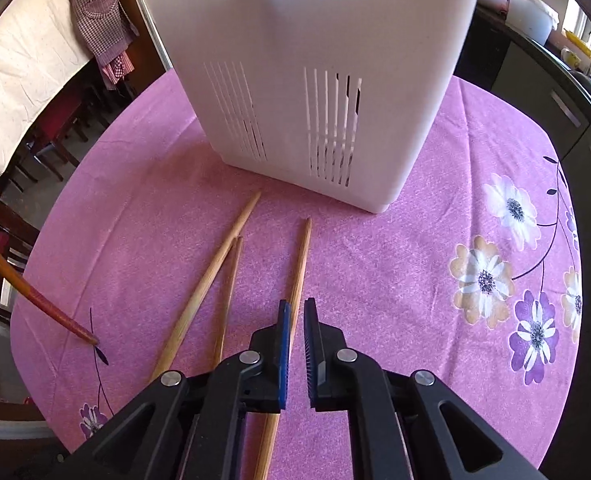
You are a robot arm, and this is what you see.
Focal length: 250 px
From the camera's point of view, is the spot at pixel <184, 188> or the spot at pixel <388, 237> farther away?
The spot at pixel <184, 188>.
Could you tell me how far apart the spot at pixel <487, 200> and the spot at pixel <184, 188> really are?
245 mm.
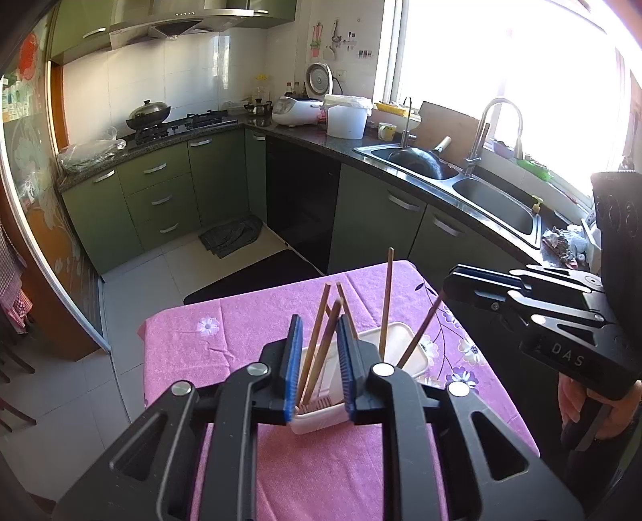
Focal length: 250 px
From the camera's point of view, is the spot at pixel <506, 239> or the spot at pixel <261, 130> farther away?
The spot at pixel <261, 130>.
Could you tell me how far apart the spot at pixel <445, 96> and the spot at pixel <262, 308> really are?
1439 mm.
